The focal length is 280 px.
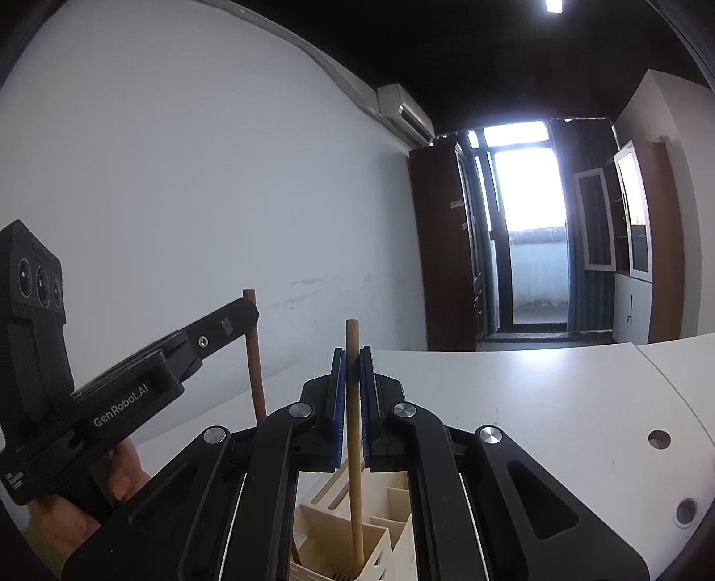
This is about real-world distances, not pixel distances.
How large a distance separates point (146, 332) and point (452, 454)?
74.2cm

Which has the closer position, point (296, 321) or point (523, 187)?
point (296, 321)

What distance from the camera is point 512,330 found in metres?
2.77

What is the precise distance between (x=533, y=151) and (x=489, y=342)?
2.15 m

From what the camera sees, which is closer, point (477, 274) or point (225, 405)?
point (225, 405)

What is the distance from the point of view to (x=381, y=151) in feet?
5.58

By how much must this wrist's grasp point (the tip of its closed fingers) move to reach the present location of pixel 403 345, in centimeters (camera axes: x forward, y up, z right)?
(171.6, -32.4, 30.9)

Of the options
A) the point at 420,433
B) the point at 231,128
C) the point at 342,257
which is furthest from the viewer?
the point at 342,257

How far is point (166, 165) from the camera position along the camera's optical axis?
57.3 cm

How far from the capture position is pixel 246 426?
529mm

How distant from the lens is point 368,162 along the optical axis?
1536 millimetres

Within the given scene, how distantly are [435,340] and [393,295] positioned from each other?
0.78 meters

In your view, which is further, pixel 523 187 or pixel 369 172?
pixel 523 187

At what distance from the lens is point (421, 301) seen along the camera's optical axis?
2.17m

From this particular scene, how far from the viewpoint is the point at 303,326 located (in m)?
1.04

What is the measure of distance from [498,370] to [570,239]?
96.92 inches

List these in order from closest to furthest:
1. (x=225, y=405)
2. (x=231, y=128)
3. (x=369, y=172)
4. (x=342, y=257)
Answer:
(x=225, y=405) → (x=231, y=128) → (x=342, y=257) → (x=369, y=172)

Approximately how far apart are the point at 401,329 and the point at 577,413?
148.4cm

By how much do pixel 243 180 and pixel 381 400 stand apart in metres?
0.92

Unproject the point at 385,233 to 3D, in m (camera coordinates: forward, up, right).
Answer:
(1.682, 0.369, 0.173)

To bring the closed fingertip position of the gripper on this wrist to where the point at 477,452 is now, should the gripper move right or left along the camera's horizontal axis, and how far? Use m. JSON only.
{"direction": "right", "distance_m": 0.033}

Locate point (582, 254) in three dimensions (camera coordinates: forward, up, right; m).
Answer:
(2.053, 0.385, 2.269)

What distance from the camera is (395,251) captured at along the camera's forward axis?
70.32 inches

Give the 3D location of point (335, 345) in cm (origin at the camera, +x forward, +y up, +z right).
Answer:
(121.1, -23.5, -10.0)

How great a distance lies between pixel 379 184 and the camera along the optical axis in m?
1.64

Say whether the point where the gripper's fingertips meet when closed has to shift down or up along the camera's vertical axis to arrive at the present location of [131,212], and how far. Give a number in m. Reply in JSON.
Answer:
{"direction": "up", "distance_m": 0.241}

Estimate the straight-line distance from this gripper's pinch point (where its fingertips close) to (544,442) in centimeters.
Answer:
42.7
